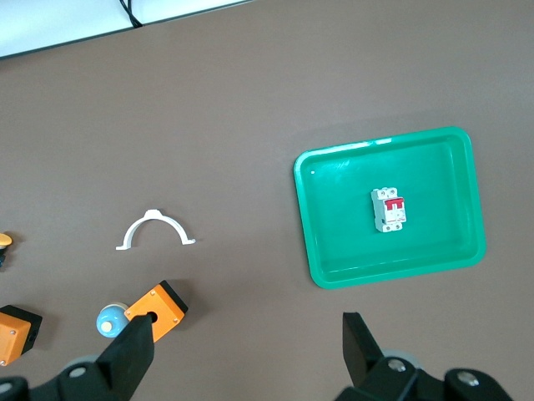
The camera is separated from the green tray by 62.0 cm.
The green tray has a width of 32.9 cm.
